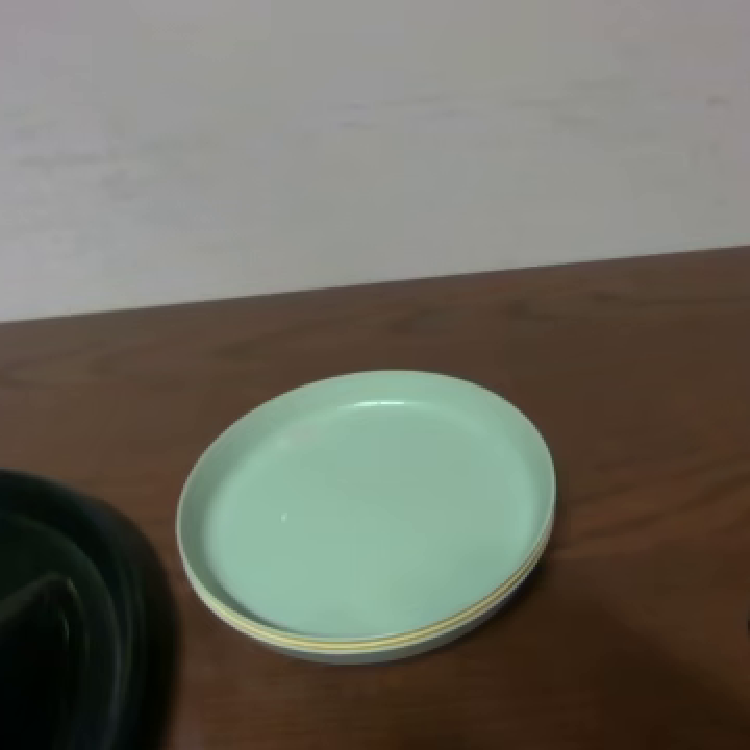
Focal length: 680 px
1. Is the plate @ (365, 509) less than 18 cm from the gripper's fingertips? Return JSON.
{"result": false}
